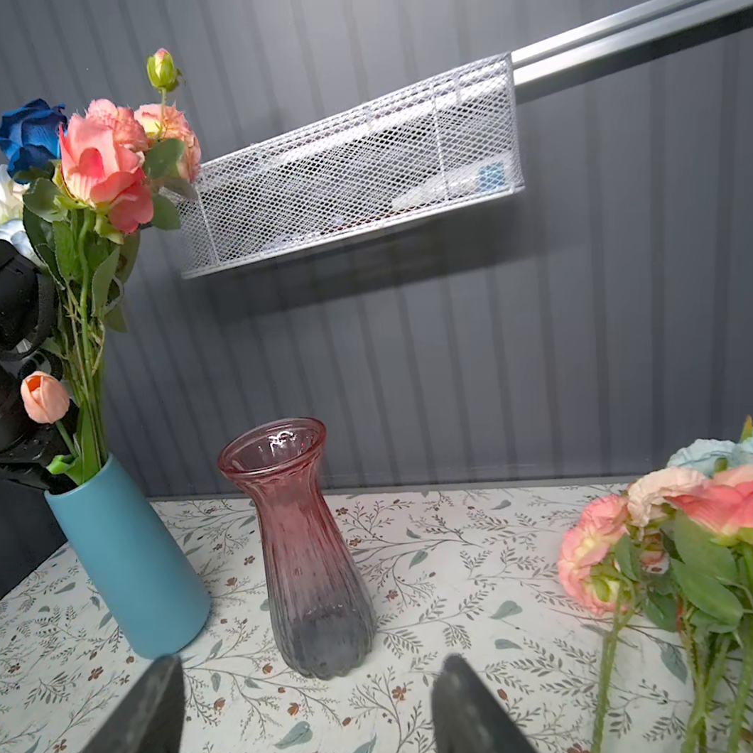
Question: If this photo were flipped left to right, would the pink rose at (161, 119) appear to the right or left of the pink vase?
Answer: right

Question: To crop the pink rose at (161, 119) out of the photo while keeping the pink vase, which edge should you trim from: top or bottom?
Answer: top

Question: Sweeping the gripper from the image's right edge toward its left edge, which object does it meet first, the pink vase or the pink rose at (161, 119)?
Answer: the pink vase

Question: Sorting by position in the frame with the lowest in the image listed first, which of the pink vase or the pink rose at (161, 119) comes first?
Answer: the pink vase

